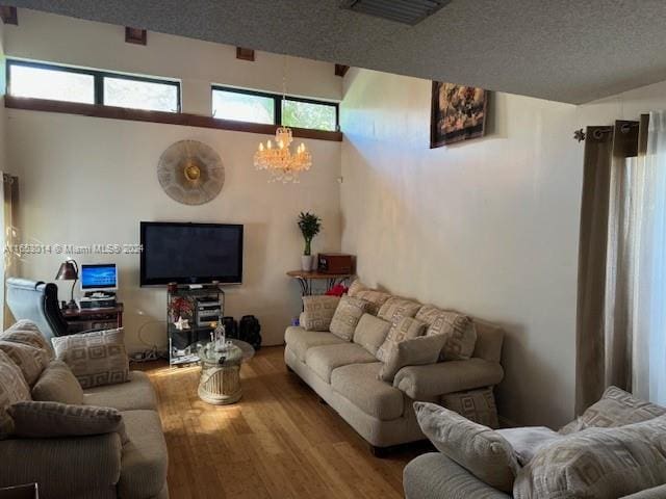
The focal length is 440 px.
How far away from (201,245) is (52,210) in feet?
5.27

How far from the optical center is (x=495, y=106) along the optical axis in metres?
3.53

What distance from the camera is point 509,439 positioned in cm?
200

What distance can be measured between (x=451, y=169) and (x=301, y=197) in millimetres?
2536

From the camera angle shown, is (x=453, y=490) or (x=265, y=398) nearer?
(x=453, y=490)

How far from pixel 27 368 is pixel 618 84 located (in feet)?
11.8

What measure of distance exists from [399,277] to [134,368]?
10.3 feet

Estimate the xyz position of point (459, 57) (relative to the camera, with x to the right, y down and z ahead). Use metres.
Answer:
(0.59, -0.90, 2.07)

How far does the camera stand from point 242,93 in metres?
5.78

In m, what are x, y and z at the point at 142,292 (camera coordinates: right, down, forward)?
(-2.26, 0.51, 5.24)

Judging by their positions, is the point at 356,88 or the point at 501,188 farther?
the point at 356,88

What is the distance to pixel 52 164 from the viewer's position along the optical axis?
4.82 m

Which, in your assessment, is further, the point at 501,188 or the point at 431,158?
the point at 431,158

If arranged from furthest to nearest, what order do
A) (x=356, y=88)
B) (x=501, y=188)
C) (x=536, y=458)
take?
(x=356, y=88) > (x=501, y=188) > (x=536, y=458)

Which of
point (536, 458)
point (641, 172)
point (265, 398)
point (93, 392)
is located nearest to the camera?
point (536, 458)

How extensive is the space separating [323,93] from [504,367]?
4.34 meters

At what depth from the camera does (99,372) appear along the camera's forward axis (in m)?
3.07

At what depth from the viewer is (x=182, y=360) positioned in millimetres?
5129

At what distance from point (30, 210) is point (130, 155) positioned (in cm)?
118

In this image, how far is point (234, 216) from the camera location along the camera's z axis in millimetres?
5688

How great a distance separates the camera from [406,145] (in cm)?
472

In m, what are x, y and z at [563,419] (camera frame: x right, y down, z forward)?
(1.57, 1.16, 3.01)

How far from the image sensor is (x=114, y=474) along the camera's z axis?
1.92 m
